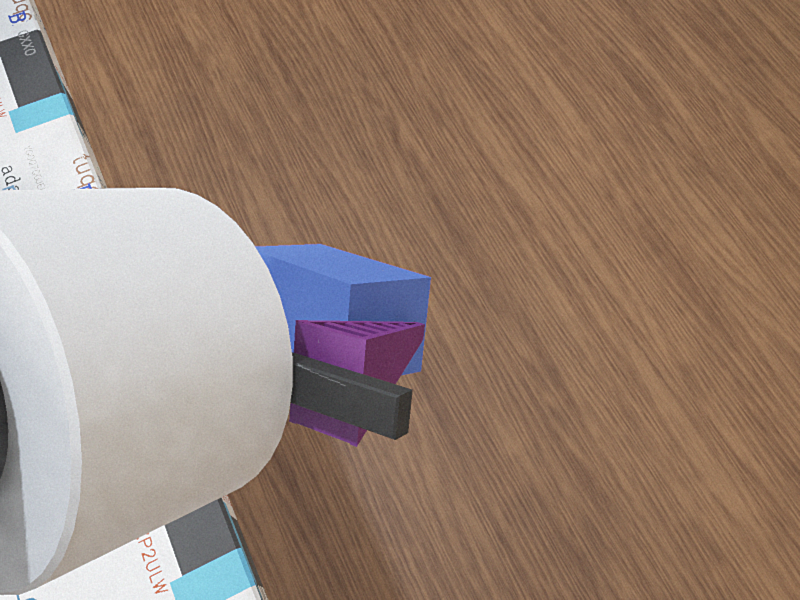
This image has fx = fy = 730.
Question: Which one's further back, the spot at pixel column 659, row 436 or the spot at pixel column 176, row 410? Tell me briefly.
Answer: The spot at pixel column 659, row 436 lies farther out.

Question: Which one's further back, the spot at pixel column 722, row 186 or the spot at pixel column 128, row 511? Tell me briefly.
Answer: The spot at pixel column 722, row 186 lies farther out.

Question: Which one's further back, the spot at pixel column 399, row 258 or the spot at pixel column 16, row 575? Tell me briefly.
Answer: The spot at pixel column 399, row 258 lies farther out.

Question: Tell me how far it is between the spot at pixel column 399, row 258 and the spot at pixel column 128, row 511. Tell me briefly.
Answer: They're about 103.5 cm apart.

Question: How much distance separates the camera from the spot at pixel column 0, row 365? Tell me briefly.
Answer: Depth: 12.5 cm.

